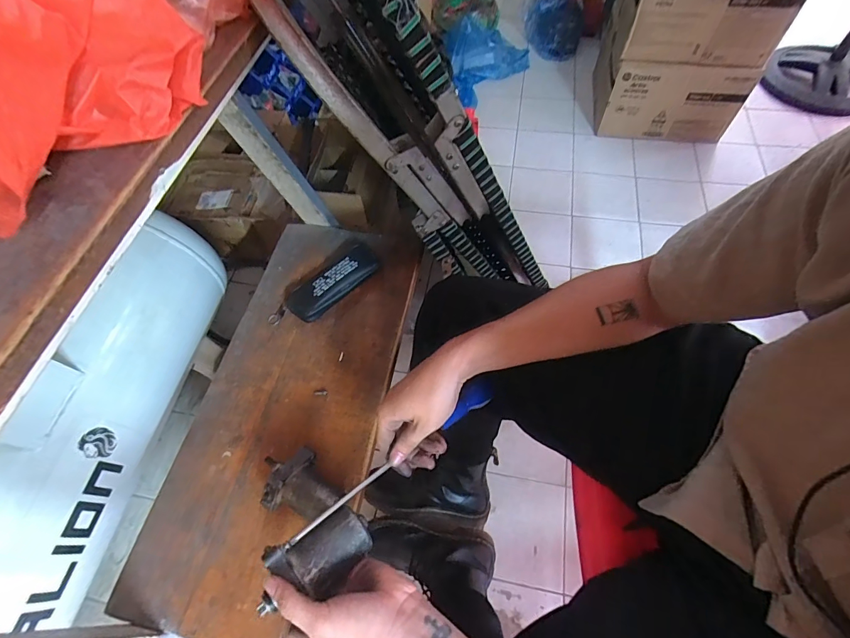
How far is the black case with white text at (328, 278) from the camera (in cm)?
67.6
